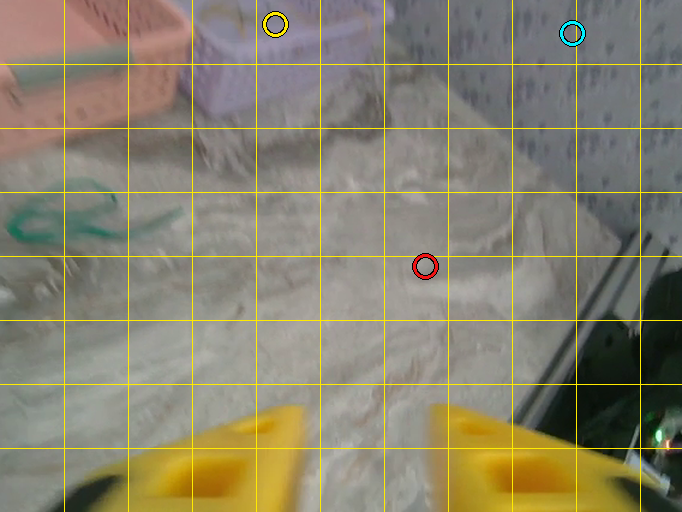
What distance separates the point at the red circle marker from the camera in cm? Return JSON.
{"value_cm": 43.7}
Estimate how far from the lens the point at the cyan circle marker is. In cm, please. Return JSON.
{"value_cm": 58.9}
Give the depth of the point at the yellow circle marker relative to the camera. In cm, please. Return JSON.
{"value_cm": 58.1}
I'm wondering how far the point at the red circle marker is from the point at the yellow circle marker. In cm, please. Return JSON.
{"value_cm": 36.6}
